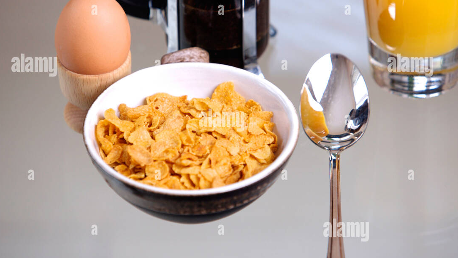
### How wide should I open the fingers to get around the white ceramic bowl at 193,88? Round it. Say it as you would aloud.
thirteen centimetres

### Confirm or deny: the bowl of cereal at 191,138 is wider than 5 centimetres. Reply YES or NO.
YES

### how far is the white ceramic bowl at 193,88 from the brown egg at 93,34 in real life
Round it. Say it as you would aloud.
eight centimetres

